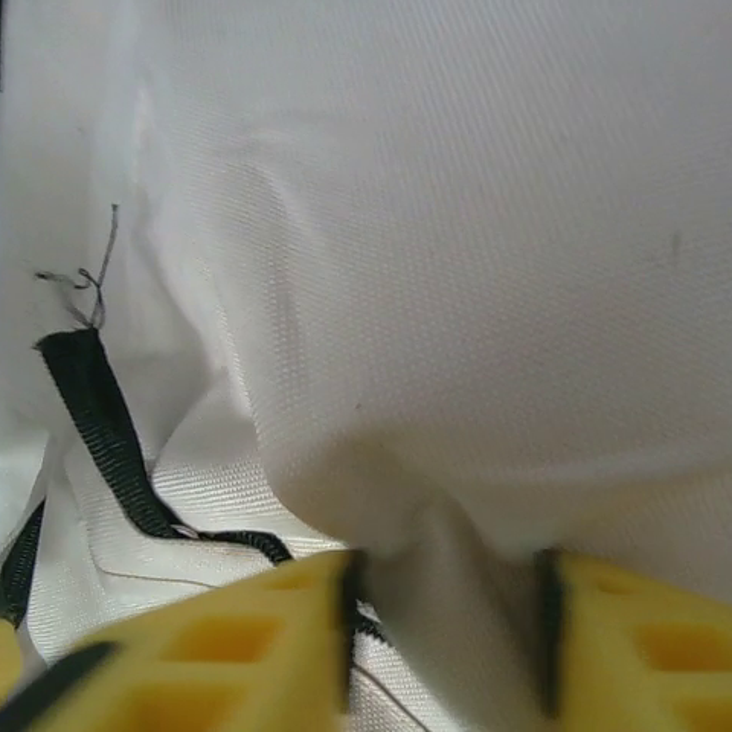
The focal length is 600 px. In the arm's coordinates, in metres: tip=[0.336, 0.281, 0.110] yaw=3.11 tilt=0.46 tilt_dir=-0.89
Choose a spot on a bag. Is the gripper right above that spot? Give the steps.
Bag: pixel (569, 229)
Going straight down, the gripper lands at: (464, 562)
Gap right in the image ≈ 0.014 m
Gap up in the image ≈ 0.055 m
Image right, in the arm's axes = (cos(yaw), sin(yaw)) = (cos(3.11), sin(3.11)) = (-1.000, 0.032)
Image up, in the arm's axes = (-sin(yaw), cos(yaw)) = (-0.032, -1.000)
Move = gap right * image right + gap up * image up = 0.014 * (-1.000, 0.032) + 0.055 * (-0.032, -1.000) = (-0.016, -0.055) m
Target = tip + move = (0.336, 0.281) + (-0.016, -0.055) = (0.320, 0.226) m
Distance to move = sqrt((-0.016)^2 + (-0.055)^2) = 0.057 m
Lined up (within 0.02 m)? 0.057 >= 0.02, so no
